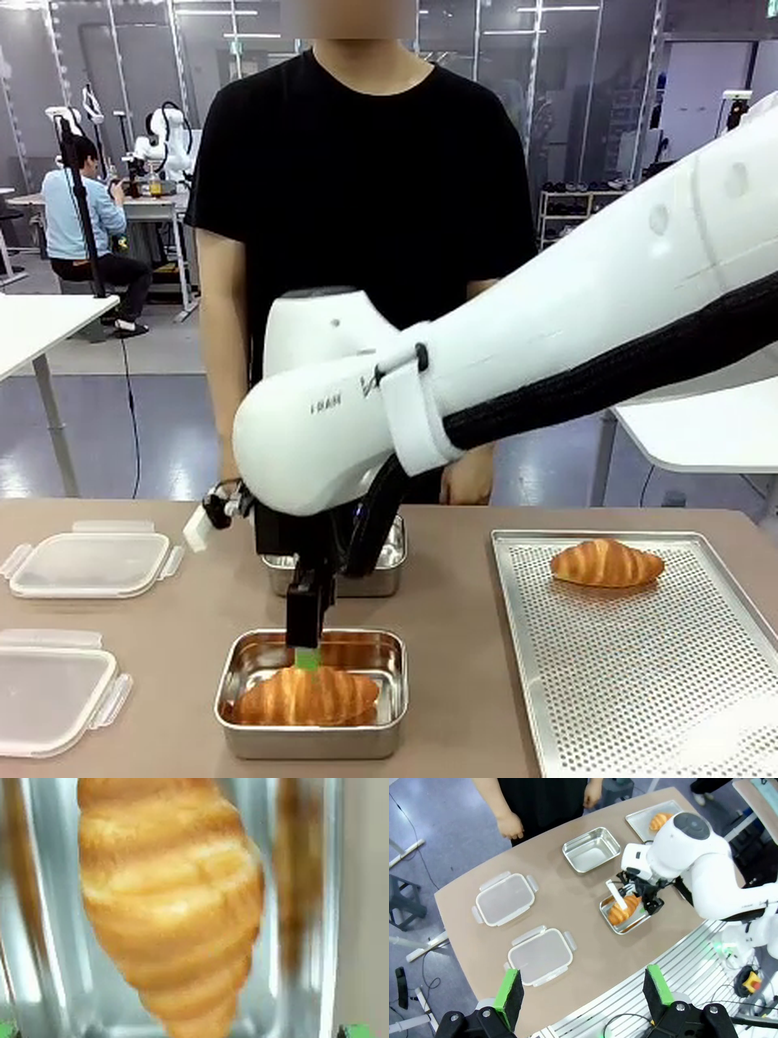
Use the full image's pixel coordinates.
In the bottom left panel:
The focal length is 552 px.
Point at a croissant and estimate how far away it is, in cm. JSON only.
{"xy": [169, 895], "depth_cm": 18.6}
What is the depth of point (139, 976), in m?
0.207
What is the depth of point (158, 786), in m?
0.186
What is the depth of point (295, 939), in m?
0.223
